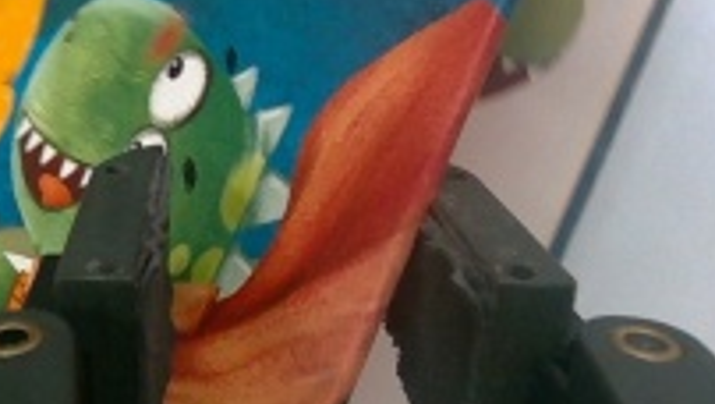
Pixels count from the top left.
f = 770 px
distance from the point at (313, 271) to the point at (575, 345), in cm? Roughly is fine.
3 cm
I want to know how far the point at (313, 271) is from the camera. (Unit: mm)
94 mm
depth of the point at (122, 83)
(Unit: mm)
141 mm
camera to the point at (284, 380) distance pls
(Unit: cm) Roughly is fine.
9 cm
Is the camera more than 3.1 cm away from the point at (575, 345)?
yes
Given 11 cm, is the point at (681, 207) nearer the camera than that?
no
